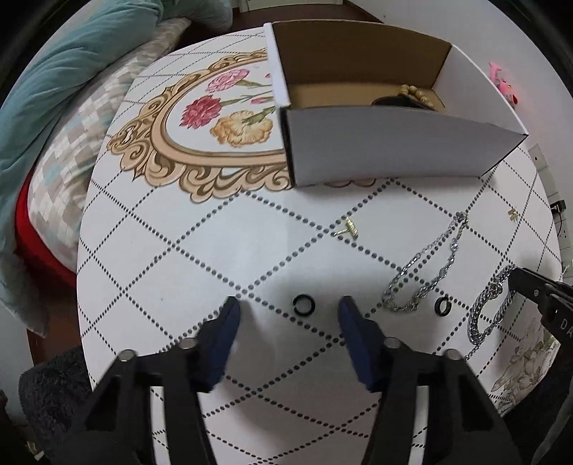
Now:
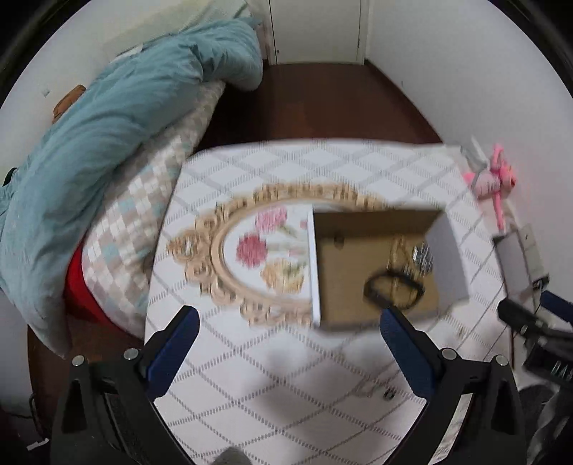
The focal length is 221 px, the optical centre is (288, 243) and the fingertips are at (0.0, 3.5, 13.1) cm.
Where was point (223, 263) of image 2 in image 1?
[164, 135]
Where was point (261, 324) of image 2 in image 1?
[208, 194]
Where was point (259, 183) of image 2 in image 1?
[217, 59]
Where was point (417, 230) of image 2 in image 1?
[423, 85]
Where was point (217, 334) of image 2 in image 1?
[148, 226]
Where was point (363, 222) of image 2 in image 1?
[350, 44]
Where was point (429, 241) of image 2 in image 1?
[440, 94]
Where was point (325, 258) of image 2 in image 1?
[301, 94]
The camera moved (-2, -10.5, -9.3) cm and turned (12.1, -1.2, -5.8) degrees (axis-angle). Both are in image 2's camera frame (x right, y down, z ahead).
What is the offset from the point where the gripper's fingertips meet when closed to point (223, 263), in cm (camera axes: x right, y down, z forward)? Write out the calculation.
Match in image 1: (164, 135)
Lens distortion: too large to triangulate
Depth by eye ≈ 28.4 cm
Right of the camera ≈ -8.6 cm
Down from the camera ≈ 2.7 cm
Offset = (right, down, depth) − fingertips = (-8.6, 2.7, 28.4) − (0.0, 3.5, 13.1) = (-8.6, -0.8, 15.3) cm
Would the fingertips close on that exact spot? no
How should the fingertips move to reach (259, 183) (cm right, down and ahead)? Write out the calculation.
Match in image 1: (217, 59)
Lens distortion: too large to triangulate
Depth by eye ≈ 33.8 cm
Right of the camera ≈ -4.5 cm
Down from the camera ≈ -9.4 cm
Offset = (right, down, depth) − fingertips = (-4.5, -9.4, 33.8) − (0.0, 3.5, 13.1) = (-4.5, -12.9, 20.7) cm
Would the fingertips close on that exact spot? no
